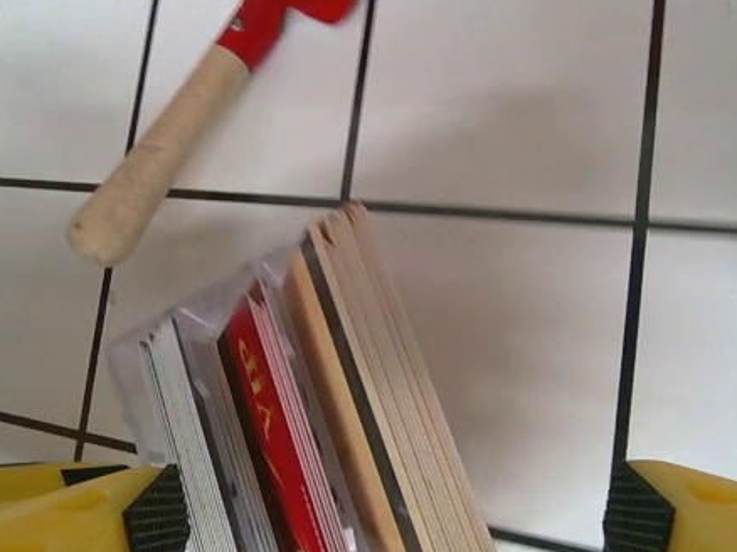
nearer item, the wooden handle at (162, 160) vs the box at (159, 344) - the box
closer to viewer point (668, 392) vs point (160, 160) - point (668, 392)
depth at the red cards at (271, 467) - 18.1 centimeters
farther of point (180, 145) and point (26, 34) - point (26, 34)
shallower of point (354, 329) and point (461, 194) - point (354, 329)
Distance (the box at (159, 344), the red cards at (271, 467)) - 4.8 centimeters
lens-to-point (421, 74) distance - 23.3 centimeters
